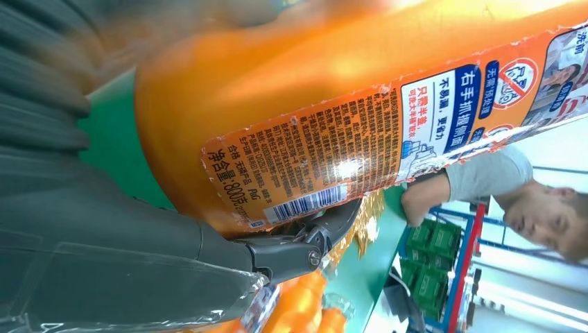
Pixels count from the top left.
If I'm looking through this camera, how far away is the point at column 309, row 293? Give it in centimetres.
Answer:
The point at column 309, row 293 is at a depth of 39.8 centimetres.
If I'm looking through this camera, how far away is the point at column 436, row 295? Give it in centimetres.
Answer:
The point at column 436, row 295 is at a depth of 235.9 centimetres.
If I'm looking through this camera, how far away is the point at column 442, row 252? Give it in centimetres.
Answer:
The point at column 442, row 252 is at a depth of 257.0 centimetres.
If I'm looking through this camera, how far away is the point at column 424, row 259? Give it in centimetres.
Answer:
The point at column 424, row 259 is at a depth of 265.3 centimetres.
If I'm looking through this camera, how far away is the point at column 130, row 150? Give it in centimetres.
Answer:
The point at column 130, row 150 is at a depth of 23.9 centimetres.
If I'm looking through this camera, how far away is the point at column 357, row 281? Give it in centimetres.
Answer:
The point at column 357, row 281 is at a depth of 67.0 centimetres.
